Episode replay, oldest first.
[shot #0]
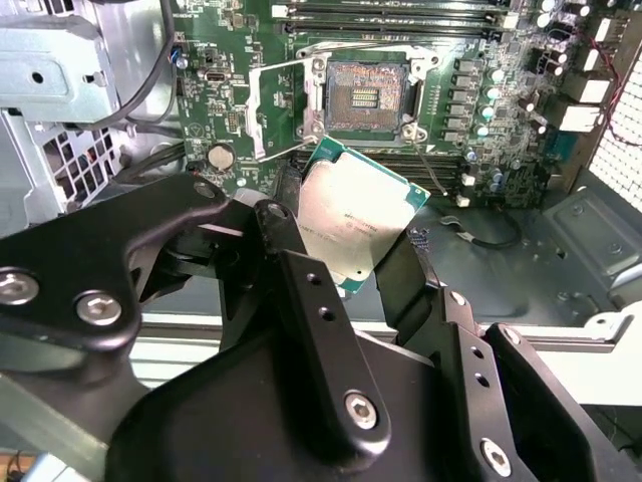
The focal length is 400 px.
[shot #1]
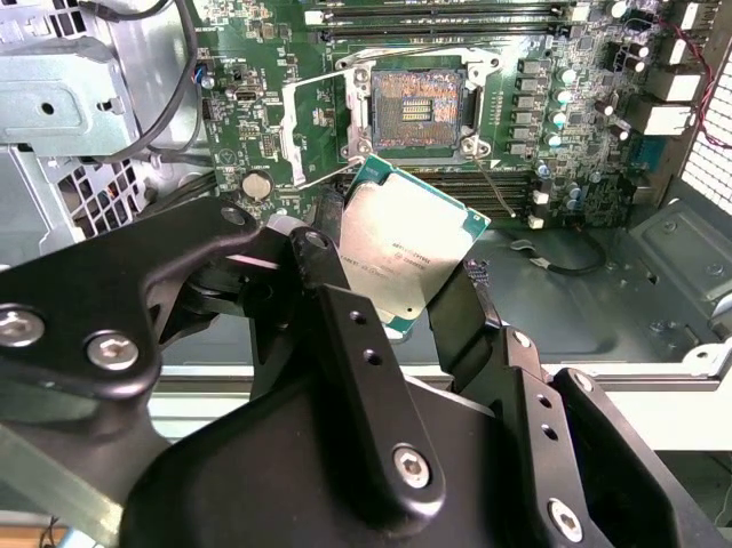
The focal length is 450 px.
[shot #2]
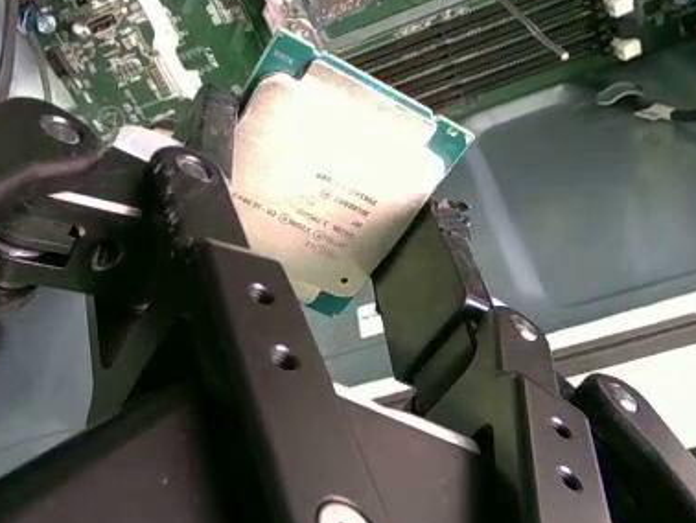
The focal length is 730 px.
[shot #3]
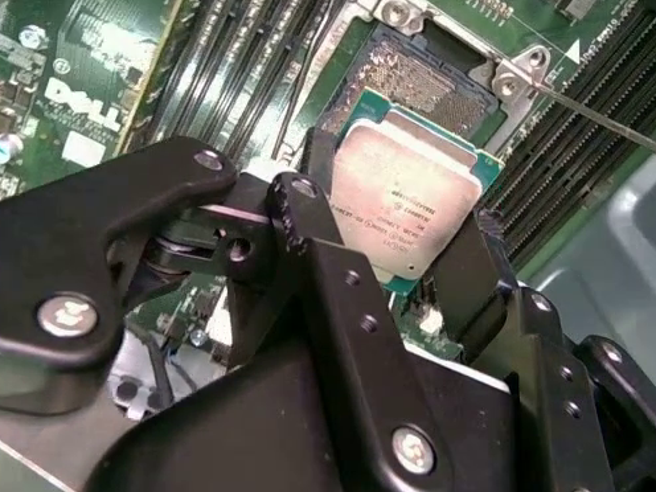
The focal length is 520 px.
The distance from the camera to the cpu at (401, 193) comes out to 5.7 in.
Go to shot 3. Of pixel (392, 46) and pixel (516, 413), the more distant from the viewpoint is pixel (392, 46).
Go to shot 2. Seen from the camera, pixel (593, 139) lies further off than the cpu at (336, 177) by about 6.1 in.
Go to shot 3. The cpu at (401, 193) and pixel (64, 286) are 3.8 in apart.
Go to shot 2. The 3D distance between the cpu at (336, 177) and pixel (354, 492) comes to 3.4 in.
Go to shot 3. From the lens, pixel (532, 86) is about 6.8 in away.
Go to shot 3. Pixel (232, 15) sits 6.6 in from the camera.
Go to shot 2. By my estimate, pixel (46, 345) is 12.5 in from the camera.
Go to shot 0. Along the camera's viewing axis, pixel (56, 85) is 8.5 in out.
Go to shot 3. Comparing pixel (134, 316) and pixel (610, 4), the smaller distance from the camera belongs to pixel (610, 4).
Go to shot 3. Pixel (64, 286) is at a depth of 2.6 in.
